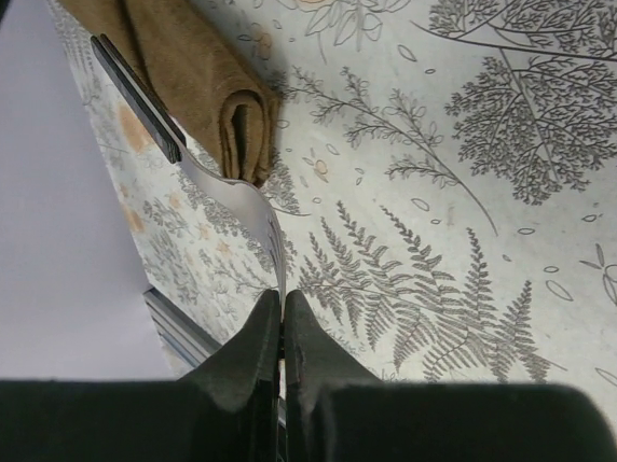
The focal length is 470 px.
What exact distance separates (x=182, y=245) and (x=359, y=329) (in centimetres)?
22.8

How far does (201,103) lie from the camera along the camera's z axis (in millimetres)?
257

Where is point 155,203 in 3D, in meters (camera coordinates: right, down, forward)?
(-0.149, -0.027, 0.447)

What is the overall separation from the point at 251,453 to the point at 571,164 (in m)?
0.13

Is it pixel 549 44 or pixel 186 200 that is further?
pixel 186 200

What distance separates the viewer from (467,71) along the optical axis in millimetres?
156

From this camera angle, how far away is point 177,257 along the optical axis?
470 mm

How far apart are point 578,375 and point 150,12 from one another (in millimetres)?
265

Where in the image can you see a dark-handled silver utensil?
(148, 114)

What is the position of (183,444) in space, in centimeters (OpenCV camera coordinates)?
(-0.8, 1.4, 3.0)

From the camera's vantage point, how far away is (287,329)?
0.11 meters

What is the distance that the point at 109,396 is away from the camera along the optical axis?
1.27 inches

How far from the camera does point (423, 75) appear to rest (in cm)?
16.8

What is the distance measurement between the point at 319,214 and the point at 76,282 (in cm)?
46.2

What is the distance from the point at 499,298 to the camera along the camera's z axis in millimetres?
185

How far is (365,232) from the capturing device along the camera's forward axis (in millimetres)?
229

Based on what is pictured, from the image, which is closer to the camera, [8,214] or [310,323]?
[310,323]

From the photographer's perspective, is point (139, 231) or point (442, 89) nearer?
point (442, 89)
